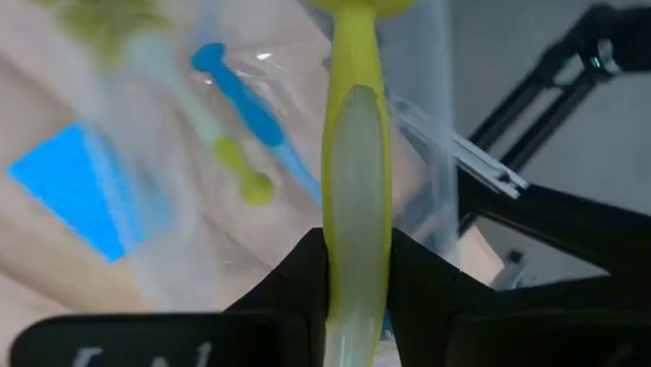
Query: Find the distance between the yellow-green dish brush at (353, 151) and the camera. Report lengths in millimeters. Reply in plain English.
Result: The camera is 87 millimetres from the yellow-green dish brush at (353, 151).
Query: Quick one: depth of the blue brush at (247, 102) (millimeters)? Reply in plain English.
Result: It's 273 millimetres away.
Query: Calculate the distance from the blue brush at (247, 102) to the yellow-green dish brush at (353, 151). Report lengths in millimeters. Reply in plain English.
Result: It comes to 206 millimetres.
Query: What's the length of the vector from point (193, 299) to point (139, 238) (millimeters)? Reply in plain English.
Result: My estimate is 84 millimetres.
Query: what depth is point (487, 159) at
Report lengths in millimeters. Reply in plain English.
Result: It's roughly 315 millimetres from the lens.
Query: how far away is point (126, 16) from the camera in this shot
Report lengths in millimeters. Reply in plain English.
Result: That's 265 millimetres.
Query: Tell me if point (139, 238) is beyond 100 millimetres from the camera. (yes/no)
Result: Yes
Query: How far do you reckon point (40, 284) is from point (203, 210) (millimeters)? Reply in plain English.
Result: Roughly 145 millimetres.
